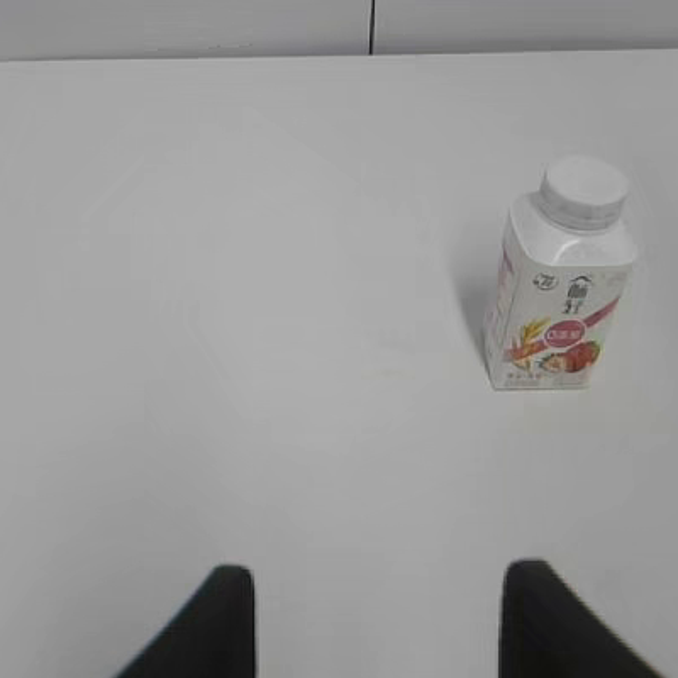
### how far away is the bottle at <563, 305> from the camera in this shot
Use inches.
Approximately 16.1 inches.

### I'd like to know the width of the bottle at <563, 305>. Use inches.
Somewhere near 2.5 inches.

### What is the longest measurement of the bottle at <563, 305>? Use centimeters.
Roughly 12.6 centimeters at its longest.

